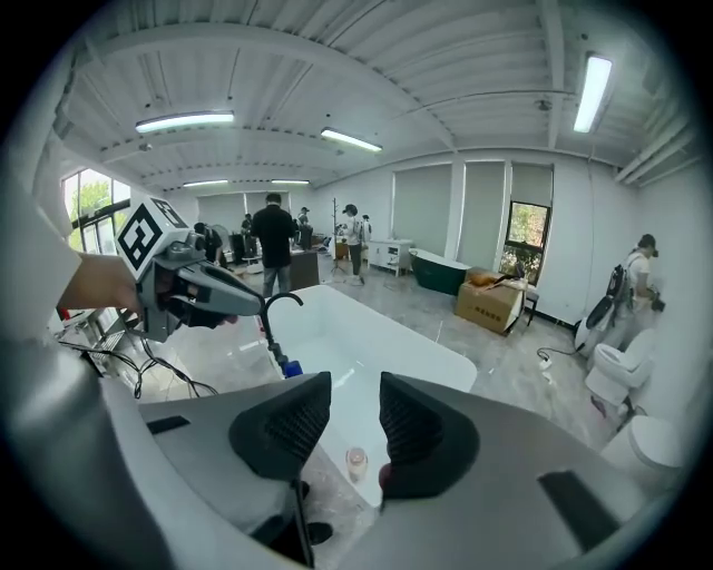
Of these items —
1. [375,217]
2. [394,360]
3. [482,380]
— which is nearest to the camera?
[394,360]

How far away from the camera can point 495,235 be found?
105.88 inches

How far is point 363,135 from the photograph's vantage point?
2.587m

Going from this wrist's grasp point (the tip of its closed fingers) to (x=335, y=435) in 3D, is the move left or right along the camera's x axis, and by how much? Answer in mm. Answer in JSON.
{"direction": "left", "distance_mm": 111}

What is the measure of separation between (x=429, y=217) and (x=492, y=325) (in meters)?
2.703

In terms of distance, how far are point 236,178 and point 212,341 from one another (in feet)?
16.174

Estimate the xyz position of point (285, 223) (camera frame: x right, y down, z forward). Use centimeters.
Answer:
(-82.7, -72.4, 184.4)

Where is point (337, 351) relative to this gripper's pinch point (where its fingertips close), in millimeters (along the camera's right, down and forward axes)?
(-166, 565, 1379)

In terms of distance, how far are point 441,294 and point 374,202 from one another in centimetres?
305.7

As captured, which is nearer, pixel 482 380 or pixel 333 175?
pixel 482 380

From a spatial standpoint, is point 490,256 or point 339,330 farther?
point 490,256

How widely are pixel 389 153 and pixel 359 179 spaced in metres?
1.306

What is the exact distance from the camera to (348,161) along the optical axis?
12.892 feet

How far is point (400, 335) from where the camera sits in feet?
3.211

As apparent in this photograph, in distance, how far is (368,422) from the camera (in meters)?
0.871

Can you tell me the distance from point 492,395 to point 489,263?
9.195 feet

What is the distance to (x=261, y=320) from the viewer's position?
0.792 m

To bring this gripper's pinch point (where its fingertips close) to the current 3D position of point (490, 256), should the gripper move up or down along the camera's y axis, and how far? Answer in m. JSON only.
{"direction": "up", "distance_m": 0.615}

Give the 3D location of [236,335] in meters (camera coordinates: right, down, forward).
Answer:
(-1.449, 0.626, 1.757)

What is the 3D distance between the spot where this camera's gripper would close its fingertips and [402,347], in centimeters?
93.1

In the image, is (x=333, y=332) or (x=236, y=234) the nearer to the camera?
(x=333, y=332)

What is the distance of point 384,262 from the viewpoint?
4.127 meters

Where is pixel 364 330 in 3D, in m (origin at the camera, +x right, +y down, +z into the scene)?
(0.069, 0.348, 1.250)

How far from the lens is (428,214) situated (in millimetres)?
3544

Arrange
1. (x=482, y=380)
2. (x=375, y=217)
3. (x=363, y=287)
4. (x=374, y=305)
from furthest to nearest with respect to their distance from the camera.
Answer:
(x=375, y=217) > (x=363, y=287) > (x=374, y=305) > (x=482, y=380)

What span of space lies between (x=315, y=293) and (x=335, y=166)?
436.6 centimetres

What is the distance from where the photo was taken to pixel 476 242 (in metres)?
3.011
